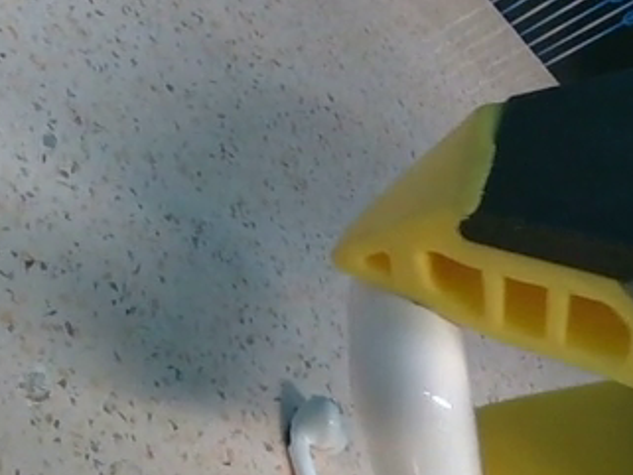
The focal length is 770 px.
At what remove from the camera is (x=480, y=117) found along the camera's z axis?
0.441ft

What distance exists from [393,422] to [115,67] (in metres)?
0.162

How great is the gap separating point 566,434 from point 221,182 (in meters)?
0.146

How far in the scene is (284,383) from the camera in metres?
0.253

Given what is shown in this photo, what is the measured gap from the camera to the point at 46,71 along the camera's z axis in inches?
8.77

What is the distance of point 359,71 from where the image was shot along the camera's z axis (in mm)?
399

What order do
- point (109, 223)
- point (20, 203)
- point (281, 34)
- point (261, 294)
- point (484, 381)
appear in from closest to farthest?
point (20, 203)
point (109, 223)
point (261, 294)
point (281, 34)
point (484, 381)

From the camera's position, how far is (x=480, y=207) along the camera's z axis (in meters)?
0.114

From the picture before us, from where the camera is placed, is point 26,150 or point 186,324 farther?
point 186,324

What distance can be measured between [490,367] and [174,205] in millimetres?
213

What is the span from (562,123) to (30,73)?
0.153 m

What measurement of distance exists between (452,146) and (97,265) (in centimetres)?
11.4

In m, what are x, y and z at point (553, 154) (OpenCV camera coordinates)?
(0.036, -0.012, 0.119)

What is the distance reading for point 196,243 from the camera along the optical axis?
0.245m

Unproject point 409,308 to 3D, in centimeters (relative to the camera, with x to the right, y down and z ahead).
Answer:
(1.6, 1.3, 13.5)

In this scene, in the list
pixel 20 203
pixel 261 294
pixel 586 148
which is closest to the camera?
pixel 586 148

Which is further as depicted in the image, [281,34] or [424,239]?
[281,34]

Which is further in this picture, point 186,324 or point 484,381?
point 484,381

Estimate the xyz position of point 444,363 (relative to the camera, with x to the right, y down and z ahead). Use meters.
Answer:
(0.022, 0.022, 0.133)

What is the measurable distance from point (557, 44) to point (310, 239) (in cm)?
52.1

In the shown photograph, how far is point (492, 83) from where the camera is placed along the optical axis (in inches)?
22.98

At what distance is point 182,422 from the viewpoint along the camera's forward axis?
0.209 m

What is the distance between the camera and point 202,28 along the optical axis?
11.65 inches
